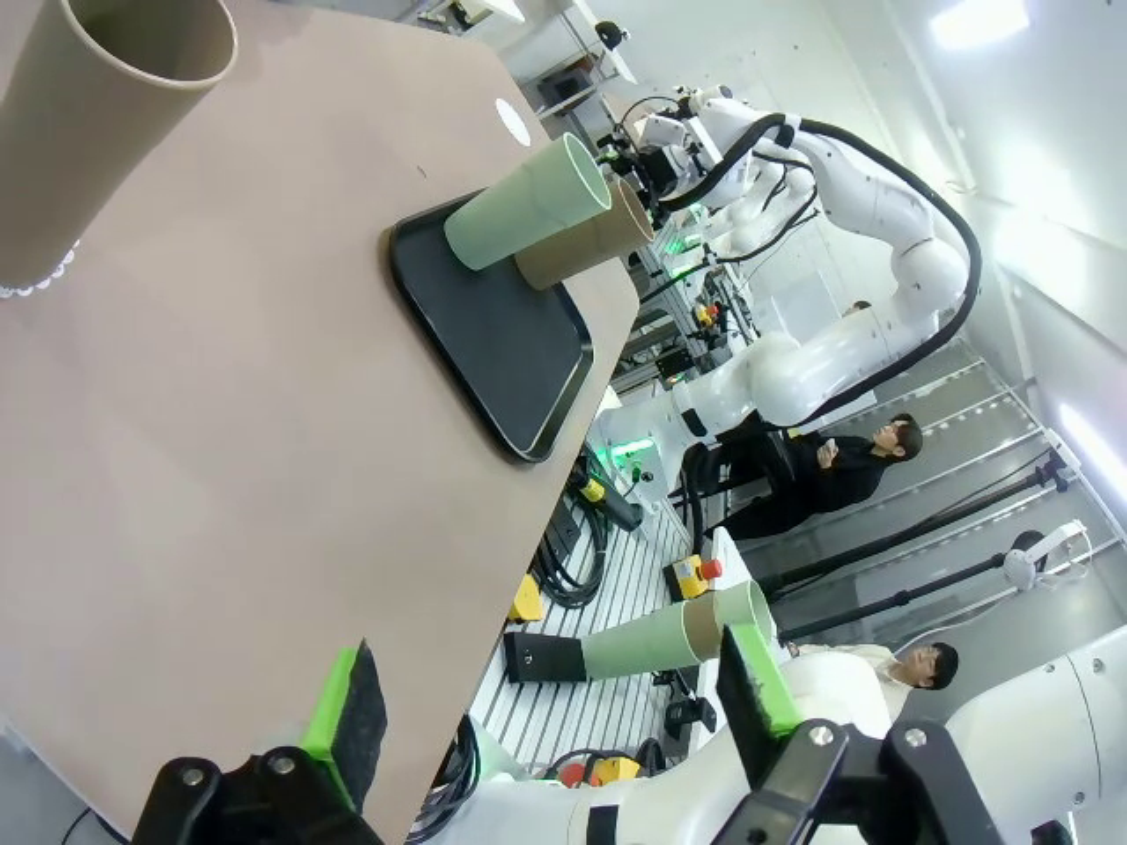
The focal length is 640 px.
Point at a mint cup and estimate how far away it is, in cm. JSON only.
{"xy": [557, 189], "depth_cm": 55.5}
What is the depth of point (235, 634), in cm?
28.3
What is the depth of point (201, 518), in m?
0.292
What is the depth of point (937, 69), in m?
3.206
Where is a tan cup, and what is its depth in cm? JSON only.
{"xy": [617, 233], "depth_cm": 70.3}
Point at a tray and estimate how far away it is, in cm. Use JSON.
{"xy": [515, 347], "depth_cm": 67.7}
